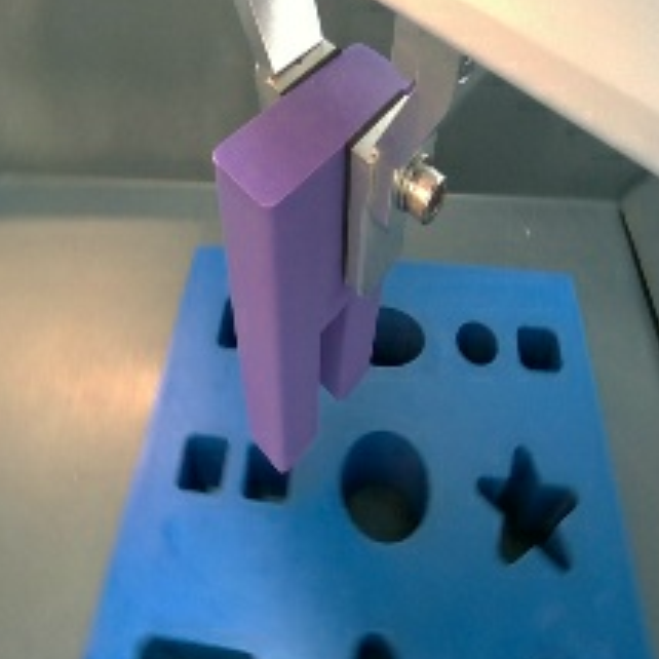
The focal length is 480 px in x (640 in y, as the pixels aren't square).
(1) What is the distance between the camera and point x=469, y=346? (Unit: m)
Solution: Point x=469, y=346 is at a depth of 0.283 metres.
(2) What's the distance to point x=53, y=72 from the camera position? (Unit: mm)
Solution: Looking through the camera, point x=53, y=72 is about 371 millimetres away.
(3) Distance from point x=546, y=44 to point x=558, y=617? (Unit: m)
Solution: The real-world distance between point x=558, y=617 and point x=546, y=44 is approximately 0.192 metres.
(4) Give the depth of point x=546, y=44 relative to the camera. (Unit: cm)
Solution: In camera coordinates, point x=546, y=44 has a depth of 6.6 centimetres.
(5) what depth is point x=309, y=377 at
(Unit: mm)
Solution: Point x=309, y=377 sits 158 millimetres from the camera.
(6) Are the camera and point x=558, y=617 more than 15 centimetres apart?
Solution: Yes
